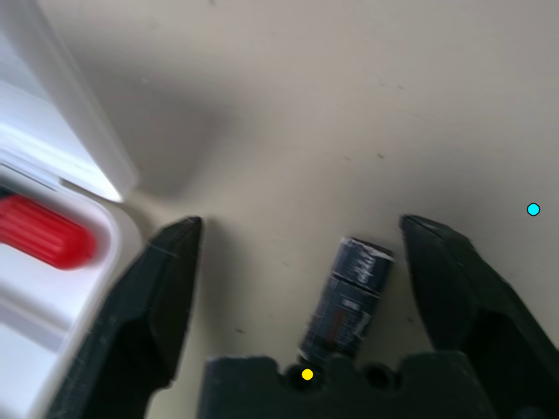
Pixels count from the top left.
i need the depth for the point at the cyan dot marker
~0.111 meters

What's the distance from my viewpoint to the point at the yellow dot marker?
~0.062 meters

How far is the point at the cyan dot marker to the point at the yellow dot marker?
~0.098 meters

